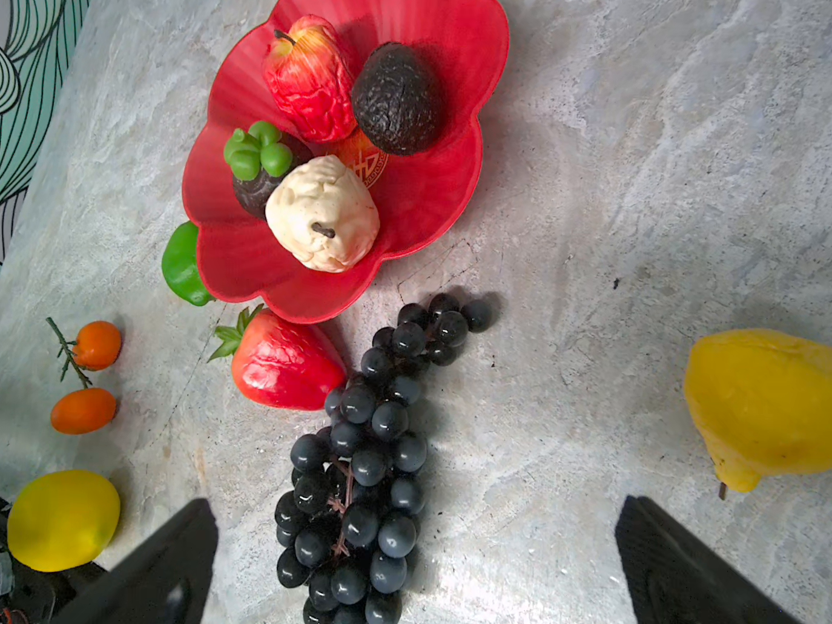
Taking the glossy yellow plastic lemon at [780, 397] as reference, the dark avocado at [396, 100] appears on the left side in the photo.
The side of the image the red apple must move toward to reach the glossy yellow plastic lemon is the right.
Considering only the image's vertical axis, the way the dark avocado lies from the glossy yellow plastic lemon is up.
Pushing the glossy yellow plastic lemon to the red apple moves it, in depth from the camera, farther
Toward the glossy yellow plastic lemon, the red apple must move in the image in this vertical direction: down.
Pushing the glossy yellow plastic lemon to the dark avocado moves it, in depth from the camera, farther
